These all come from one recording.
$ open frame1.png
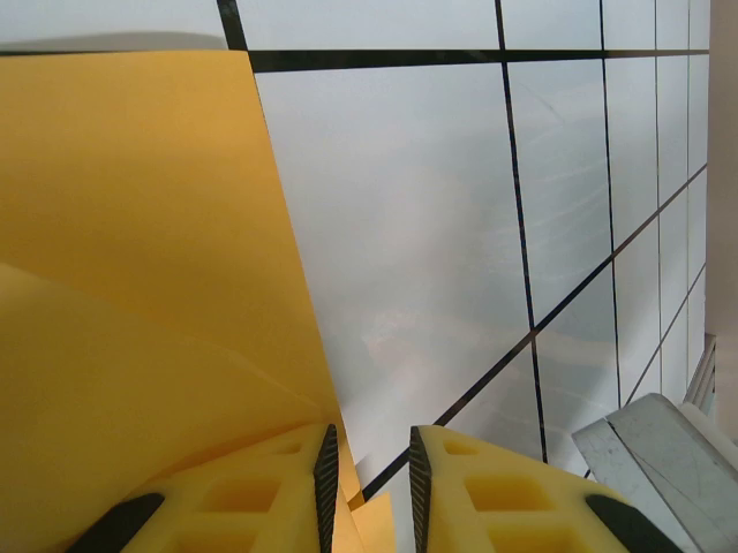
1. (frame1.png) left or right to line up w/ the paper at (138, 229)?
To center on the paper at (138, 229), the arm must translate left.
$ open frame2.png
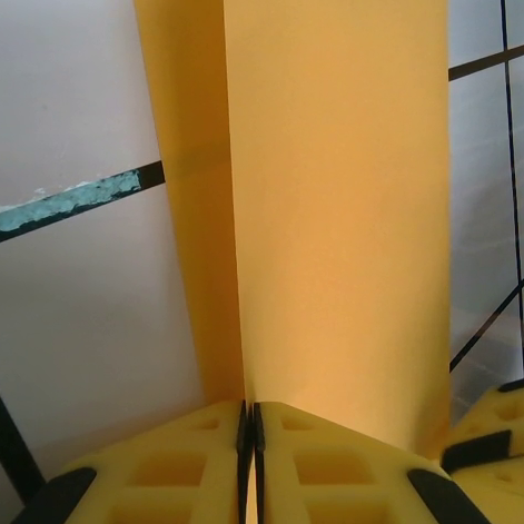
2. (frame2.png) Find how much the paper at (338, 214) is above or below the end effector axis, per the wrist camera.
In the eye-in-hand camera, the up/down gap between the gripper's aim and the paper at (338, 214) is 1.4 in up.
